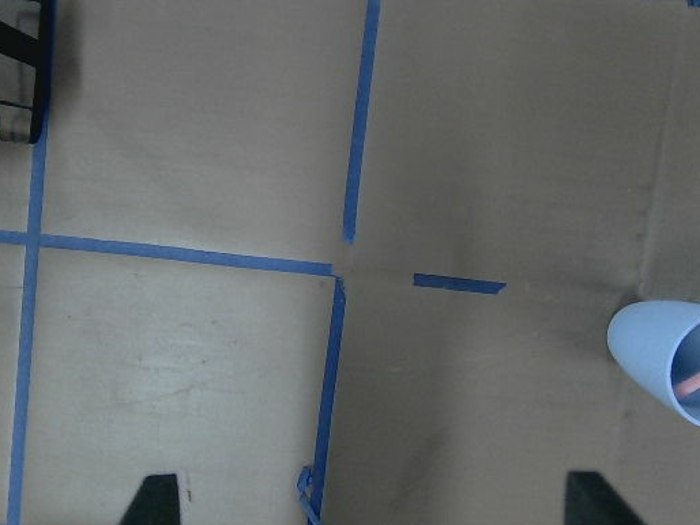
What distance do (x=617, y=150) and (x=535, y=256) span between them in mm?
104

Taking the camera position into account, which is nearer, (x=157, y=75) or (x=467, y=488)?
(x=157, y=75)

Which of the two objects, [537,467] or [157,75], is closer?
[157,75]

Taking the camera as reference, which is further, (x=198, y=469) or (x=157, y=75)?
(x=198, y=469)

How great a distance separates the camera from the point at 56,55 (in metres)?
0.462

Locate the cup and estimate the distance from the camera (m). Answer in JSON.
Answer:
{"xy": [647, 343], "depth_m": 0.442}

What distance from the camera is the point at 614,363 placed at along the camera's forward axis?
20.42 inches

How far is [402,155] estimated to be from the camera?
1.600ft

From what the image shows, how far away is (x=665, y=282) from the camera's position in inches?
20.20

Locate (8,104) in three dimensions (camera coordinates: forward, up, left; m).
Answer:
(0.458, 0.118, 0.254)

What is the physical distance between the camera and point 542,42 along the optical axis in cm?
48.5

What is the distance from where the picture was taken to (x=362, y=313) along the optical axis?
0.501 metres

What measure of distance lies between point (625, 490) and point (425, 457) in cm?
17.0

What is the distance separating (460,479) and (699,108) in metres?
0.350

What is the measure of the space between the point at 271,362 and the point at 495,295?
185 millimetres

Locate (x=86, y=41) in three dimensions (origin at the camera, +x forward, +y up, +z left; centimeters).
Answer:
(46.2, 16.6, 19.7)

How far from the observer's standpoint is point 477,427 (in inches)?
20.37

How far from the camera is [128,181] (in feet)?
1.563
